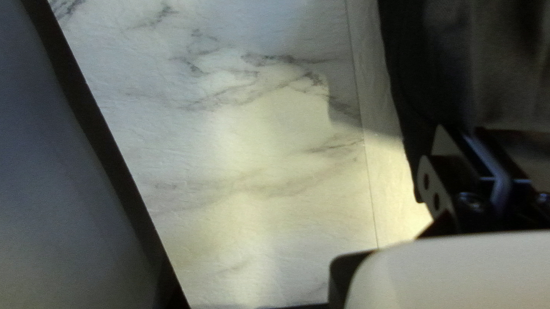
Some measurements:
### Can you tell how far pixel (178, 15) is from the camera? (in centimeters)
21.0 cm.

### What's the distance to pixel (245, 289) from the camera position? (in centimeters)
30.6 cm.

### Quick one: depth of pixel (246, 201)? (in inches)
10.4 in.

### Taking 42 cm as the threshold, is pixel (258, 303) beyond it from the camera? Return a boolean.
False

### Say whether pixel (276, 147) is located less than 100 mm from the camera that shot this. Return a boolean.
False

